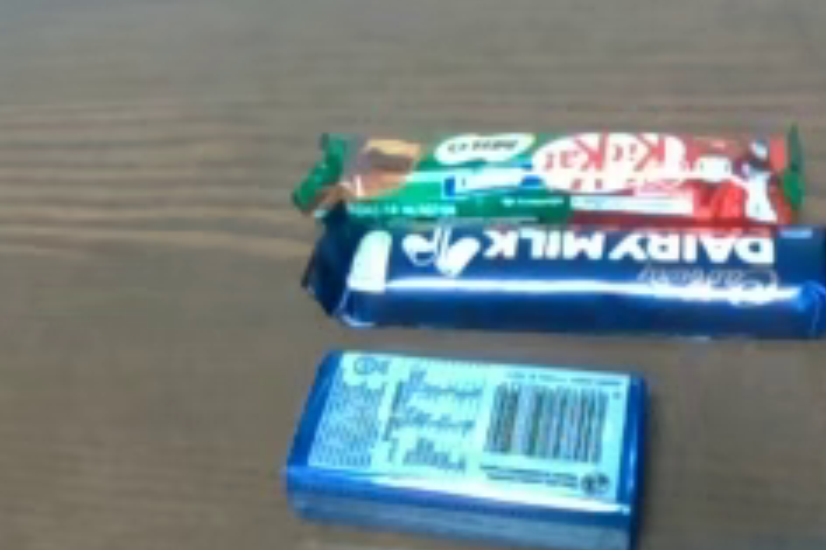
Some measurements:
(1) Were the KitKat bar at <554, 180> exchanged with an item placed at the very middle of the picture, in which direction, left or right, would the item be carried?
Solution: Right.
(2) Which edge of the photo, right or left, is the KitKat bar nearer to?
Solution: Right.
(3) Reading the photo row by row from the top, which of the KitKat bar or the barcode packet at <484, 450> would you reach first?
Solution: The KitKat bar.
